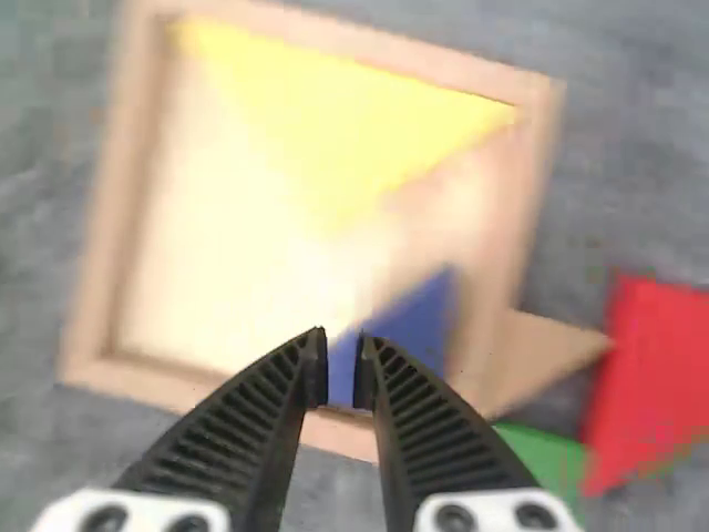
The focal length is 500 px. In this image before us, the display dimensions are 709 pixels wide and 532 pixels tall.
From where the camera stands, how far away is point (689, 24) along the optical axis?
0.492 feet

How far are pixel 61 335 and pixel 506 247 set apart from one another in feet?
0.46

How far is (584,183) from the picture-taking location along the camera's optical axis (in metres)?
0.15

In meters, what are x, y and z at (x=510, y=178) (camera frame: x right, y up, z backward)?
(0.045, 0.027, -0.153)

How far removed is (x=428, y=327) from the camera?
15.6cm

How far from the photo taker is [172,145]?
6.04 inches

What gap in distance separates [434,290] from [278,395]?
6.9 cm

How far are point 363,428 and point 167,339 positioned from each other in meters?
0.07

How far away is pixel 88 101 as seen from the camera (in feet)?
0.50

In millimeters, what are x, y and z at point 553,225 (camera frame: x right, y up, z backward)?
(58, 13, -154)

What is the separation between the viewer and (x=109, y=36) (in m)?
0.15

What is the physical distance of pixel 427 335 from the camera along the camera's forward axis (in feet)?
0.51

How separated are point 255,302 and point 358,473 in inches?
2.50

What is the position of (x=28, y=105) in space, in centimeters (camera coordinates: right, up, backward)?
(-10.3, 4.9, -15.3)

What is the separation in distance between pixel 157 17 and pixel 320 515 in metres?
0.16

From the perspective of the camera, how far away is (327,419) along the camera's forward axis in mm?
155

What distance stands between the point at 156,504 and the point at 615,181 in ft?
0.48

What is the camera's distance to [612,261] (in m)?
0.15

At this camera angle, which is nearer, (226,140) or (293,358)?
(293,358)
